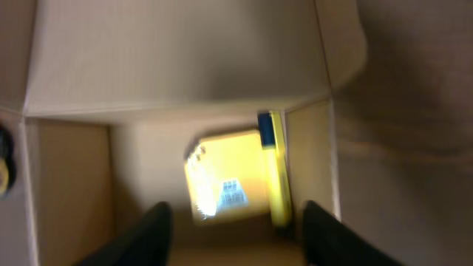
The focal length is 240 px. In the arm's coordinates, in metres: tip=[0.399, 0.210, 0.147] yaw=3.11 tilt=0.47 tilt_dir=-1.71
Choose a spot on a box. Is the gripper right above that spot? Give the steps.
Box: at (148, 71)
Where the gripper would land: (226, 173)
Gap right in the picture ≈ -0.051 m
Gap up in the picture ≈ 0.074 m
Picture right, in the arm's axes = (cos(yaw), sin(yaw)) = (cos(3.11), sin(3.11)) = (-1.000, 0.032)
Picture up, in the arm's axes = (-sin(yaw), cos(yaw)) = (-0.032, -1.000)
Move = gap right × picture right + gap up × picture up = -0.051 × (-1.000, 0.032) + 0.074 × (-0.032, -1.000) = (0.049, -0.076) m
New position = tip + move = (0.399, 0.210) + (0.049, -0.076) = (0.448, 0.134) m
Distance to move = √(0.049² + (-0.076)²) = 0.090 m
Lined up (within 0.02 m)? 0.090 ≥ 0.02, so no
